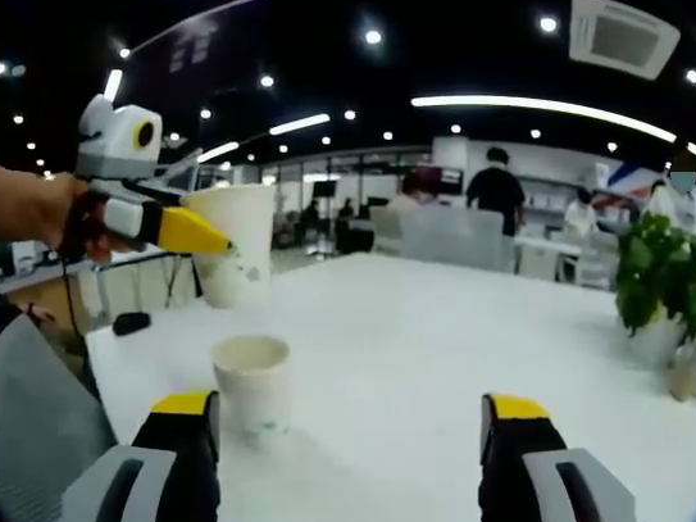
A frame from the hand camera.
From the viewpoint of this photo, the surface at (x=456, y=362) is 1.3 feet away.
The nearer to the camera, of the surface at (x=406, y=151) and the surface at (x=562, y=276), is the surface at (x=562, y=276).
In this image, the depth of the surface at (x=563, y=311) is roughly 1.9 feet.
